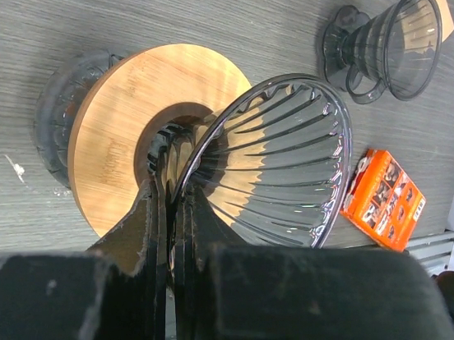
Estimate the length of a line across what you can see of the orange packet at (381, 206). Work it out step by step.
Physical size ≈ 10.6 cm
Opposite edges: (369, 235), (399, 165)
Size in pixels = √((399 − 369)² + (235 − 165)²) = 76 px
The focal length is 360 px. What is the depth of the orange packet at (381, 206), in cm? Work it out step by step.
Depth = focal length × physical size ÷ size in pixels = 360 × 10.6 ÷ 76 = 50.2 cm
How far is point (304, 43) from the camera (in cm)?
38.0
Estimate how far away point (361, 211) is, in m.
0.464
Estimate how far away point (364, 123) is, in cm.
46.9
